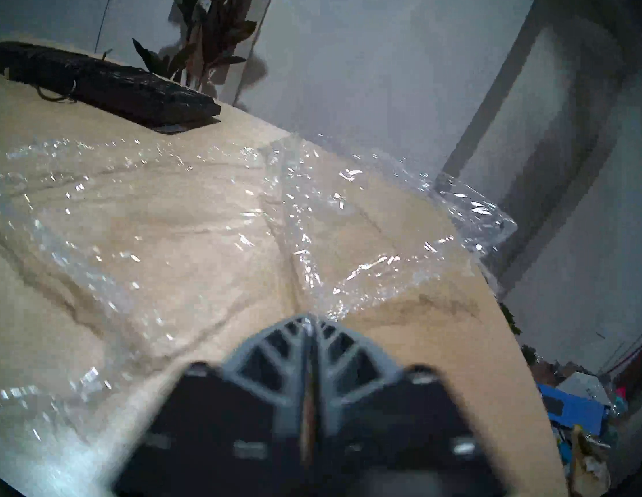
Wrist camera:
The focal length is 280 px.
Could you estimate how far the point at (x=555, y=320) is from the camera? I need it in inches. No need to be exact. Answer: ~69 in
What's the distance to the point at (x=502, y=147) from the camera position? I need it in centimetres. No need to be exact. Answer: ~157 cm
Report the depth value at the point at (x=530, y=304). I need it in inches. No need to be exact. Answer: ~69 in
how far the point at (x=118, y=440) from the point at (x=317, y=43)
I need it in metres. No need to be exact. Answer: ~1.90 m
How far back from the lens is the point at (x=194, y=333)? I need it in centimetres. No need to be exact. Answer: ~9 cm
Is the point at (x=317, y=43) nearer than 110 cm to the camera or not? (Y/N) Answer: N
